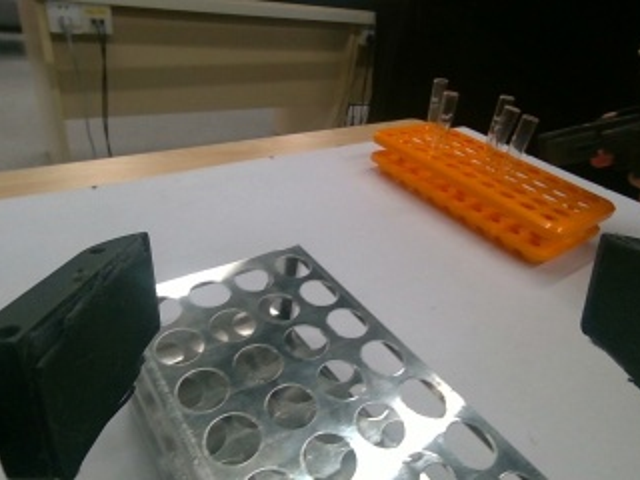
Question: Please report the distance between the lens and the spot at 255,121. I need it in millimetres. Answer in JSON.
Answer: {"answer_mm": 2541}

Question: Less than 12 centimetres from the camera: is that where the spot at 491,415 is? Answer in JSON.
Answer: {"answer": false}

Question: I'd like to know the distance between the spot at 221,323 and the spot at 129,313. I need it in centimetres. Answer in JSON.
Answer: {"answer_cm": 11}

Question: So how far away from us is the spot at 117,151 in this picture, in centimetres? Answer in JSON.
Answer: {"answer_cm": 193}

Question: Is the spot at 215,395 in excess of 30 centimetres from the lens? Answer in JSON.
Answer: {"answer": false}

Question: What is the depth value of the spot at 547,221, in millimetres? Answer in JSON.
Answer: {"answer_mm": 379}

